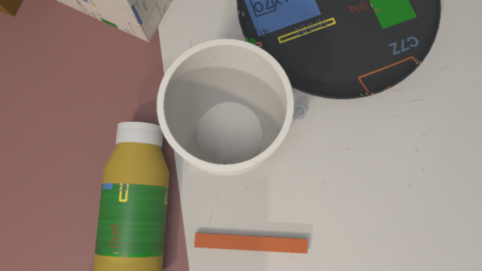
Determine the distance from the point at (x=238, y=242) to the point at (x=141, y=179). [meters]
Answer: 0.078
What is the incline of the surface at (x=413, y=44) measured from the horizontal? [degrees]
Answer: 22
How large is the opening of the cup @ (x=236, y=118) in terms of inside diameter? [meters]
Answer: 0.063
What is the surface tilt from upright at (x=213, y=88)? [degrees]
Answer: 9
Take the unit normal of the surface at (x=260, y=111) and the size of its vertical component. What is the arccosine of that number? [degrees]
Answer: 78
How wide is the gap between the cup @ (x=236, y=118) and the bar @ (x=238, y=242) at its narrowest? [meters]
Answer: 0.042
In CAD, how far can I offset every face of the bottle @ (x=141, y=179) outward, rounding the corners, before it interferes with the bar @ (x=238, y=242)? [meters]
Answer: 0.020
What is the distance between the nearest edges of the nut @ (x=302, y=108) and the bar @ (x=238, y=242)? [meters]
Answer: 0.083
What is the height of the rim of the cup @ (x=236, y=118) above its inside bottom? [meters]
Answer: 0.082
